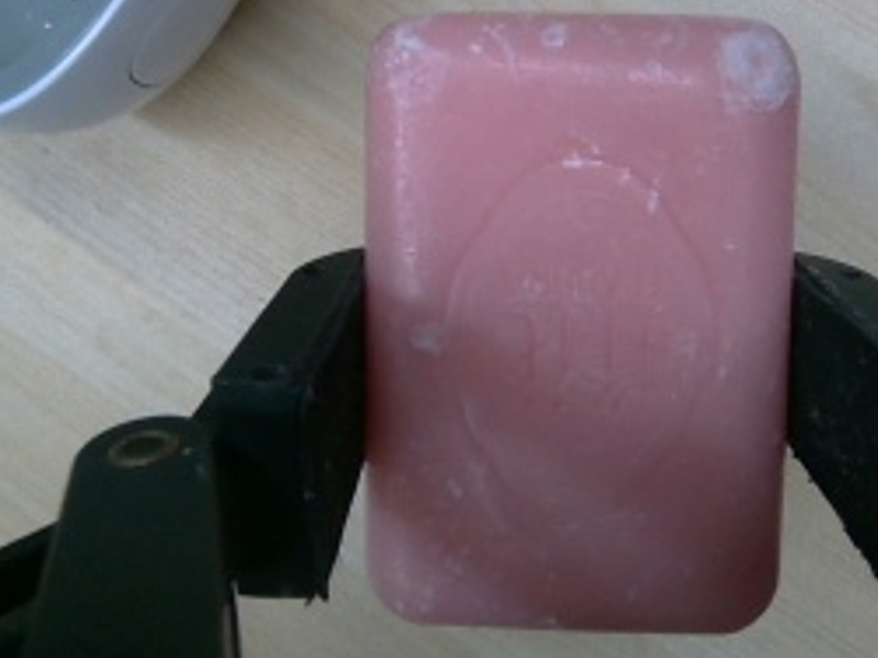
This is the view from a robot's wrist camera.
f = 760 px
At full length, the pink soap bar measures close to 70 millimetres.
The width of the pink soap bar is 48 millimetres.
